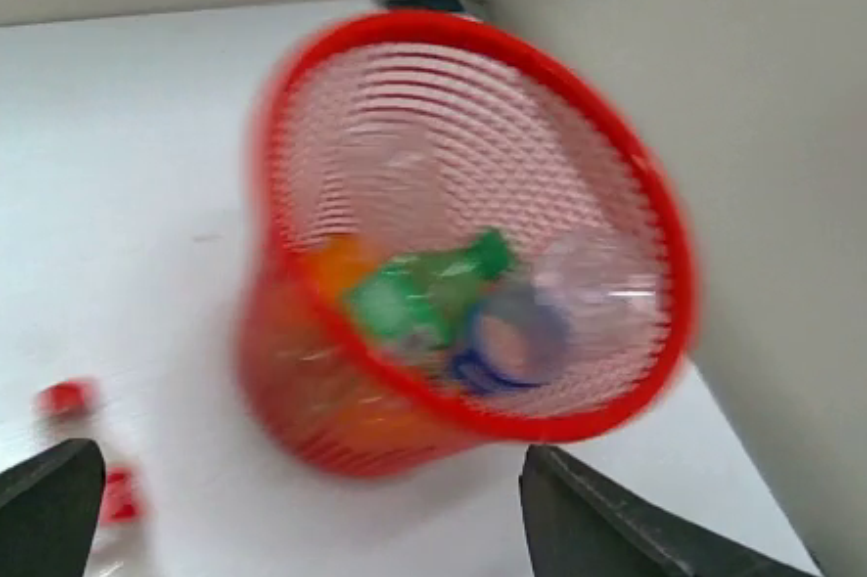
- How far must the end effector move forward until its tips are level with the green bottle at pixel (410, 306) (cm)? Leave out the unit.
= 23.0
- How far must the arm move sideways so the gripper is aligned with the green bottle at pixel (410, 306) (cm)? Leave out the unit. Count right as positive.
= 4.7
